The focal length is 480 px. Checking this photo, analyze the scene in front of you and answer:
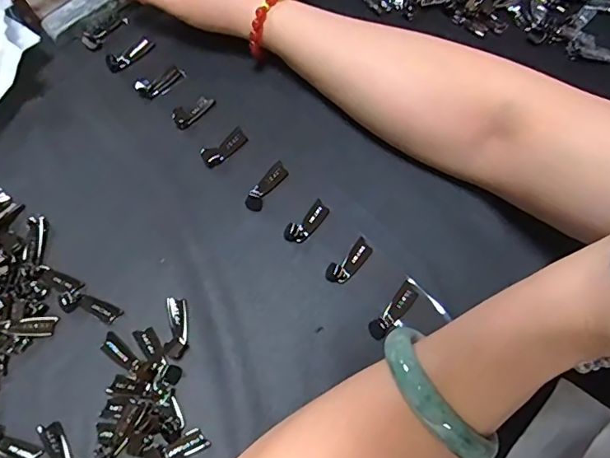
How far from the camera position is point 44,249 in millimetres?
337

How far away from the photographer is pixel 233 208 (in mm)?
344

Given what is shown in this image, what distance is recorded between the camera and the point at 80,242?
341 millimetres

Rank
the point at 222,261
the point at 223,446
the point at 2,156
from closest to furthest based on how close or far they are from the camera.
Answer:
the point at 223,446 < the point at 222,261 < the point at 2,156

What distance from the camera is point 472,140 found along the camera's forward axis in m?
0.312

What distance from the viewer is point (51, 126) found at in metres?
0.375

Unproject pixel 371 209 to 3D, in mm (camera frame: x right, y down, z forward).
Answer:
(48, -14, 348)

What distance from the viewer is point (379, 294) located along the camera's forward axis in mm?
321

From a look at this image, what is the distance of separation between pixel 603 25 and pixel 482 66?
167 mm

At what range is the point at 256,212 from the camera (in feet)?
1.132

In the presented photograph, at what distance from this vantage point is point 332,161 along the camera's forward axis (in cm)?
36.0

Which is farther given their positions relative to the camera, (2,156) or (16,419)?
(2,156)

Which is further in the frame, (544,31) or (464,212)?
(544,31)

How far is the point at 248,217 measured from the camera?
34.3cm

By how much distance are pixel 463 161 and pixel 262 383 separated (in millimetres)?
197

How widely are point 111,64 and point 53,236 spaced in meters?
0.149

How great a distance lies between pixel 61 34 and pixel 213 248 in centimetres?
23.1

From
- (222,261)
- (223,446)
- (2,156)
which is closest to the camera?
(223,446)

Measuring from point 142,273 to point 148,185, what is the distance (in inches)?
2.61

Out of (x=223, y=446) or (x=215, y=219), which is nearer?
(x=223, y=446)

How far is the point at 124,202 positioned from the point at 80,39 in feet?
0.522

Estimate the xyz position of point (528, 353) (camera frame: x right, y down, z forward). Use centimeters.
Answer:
(8.4, 4.6, 18.0)

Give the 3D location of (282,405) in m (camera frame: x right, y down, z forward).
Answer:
(-0.014, 0.108, 0.296)
